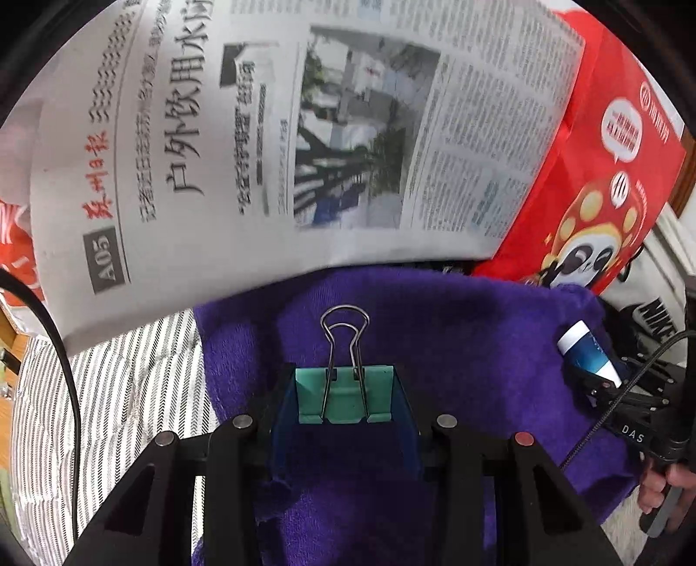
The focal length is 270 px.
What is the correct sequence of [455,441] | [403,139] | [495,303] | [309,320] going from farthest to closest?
[495,303] → [309,320] → [403,139] → [455,441]

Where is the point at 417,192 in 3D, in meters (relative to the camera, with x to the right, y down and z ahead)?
(0.039, -0.058, 0.131)

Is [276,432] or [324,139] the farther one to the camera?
[324,139]

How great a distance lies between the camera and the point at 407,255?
0.489ft

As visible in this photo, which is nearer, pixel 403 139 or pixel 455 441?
pixel 455 441

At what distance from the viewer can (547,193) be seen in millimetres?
133

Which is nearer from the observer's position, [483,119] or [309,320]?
[483,119]

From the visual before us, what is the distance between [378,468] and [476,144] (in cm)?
18.4

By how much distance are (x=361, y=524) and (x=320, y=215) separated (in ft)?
0.515

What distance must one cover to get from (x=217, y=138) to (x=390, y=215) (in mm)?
92

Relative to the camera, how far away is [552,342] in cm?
19.0

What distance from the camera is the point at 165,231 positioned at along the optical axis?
7.1 centimetres

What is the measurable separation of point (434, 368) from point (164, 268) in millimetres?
158

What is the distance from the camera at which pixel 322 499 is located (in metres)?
0.109

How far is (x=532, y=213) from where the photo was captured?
5.84 inches

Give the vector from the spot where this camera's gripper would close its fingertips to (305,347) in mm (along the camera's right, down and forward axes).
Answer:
(-23, -7, 25)

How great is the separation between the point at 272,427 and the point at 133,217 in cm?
7.9

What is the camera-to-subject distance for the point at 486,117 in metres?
0.102

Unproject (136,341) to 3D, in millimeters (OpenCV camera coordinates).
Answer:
(-149, 30, 149)

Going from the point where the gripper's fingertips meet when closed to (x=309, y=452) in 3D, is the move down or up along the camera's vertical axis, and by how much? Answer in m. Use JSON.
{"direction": "down", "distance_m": 0.044}

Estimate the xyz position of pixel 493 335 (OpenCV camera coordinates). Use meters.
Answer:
(0.117, 0.027, 0.185)

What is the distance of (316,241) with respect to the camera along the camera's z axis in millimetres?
122

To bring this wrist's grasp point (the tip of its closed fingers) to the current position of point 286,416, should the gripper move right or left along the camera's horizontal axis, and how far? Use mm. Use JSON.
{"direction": "left", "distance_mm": 20}

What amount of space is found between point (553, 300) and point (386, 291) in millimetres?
167

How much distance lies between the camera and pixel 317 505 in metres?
0.106

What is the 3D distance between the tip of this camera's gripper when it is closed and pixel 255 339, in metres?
0.048

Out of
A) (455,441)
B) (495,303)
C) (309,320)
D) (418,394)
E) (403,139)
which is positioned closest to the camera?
(455,441)
